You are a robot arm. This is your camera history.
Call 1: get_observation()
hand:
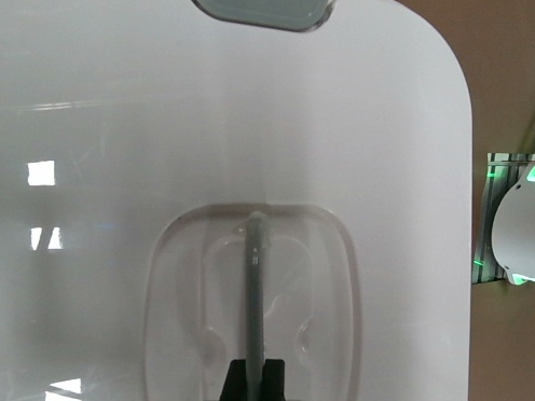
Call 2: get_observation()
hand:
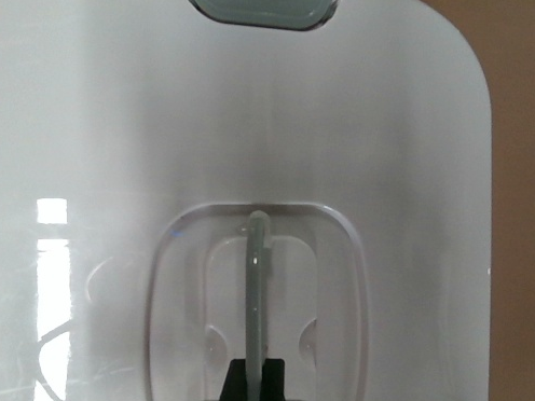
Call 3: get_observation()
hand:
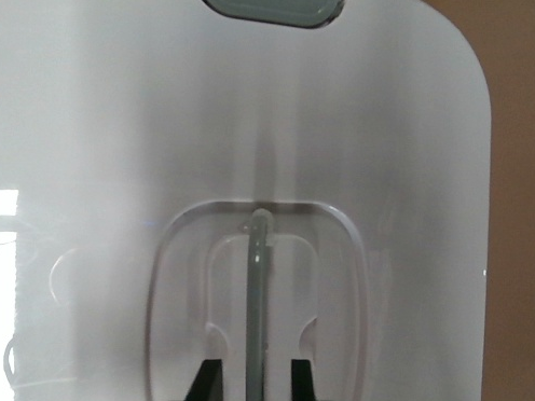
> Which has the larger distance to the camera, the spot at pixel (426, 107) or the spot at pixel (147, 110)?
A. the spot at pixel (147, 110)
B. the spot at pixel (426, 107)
B. the spot at pixel (426, 107)
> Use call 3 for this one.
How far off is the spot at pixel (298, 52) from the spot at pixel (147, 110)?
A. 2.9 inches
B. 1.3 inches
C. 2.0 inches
A. 2.9 inches
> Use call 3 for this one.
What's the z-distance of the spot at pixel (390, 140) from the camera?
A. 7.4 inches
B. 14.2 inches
A. 7.4 inches
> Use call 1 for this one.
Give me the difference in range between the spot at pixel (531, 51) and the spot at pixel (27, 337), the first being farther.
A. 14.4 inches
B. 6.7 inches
A. 14.4 inches
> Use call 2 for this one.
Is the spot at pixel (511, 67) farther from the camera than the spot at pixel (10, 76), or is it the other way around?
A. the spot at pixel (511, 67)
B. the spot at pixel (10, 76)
A. the spot at pixel (511, 67)
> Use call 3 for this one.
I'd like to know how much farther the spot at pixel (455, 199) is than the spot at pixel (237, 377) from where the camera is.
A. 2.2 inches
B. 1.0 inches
B. 1.0 inches
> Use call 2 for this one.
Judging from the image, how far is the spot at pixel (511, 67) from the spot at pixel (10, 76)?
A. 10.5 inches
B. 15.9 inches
B. 15.9 inches
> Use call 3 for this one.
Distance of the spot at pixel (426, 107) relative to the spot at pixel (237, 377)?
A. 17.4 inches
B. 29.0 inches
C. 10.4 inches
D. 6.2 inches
D. 6.2 inches
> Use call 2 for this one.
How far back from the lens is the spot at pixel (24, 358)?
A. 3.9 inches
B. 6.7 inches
B. 6.7 inches
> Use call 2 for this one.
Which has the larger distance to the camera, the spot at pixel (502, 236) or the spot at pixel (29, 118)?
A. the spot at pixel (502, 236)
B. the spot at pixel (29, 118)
A. the spot at pixel (502, 236)
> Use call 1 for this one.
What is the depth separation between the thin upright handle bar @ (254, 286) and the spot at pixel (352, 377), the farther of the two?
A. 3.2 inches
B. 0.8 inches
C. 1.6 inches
A. 3.2 inches
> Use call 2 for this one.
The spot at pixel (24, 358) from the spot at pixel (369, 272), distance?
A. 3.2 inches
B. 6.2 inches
B. 6.2 inches
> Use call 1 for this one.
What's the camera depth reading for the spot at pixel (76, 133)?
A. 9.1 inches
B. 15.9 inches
A. 9.1 inches
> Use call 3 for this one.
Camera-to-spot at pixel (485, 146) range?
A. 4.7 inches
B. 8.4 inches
B. 8.4 inches
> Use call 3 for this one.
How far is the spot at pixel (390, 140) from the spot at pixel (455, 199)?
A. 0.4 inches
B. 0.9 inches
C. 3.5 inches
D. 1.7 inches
D. 1.7 inches
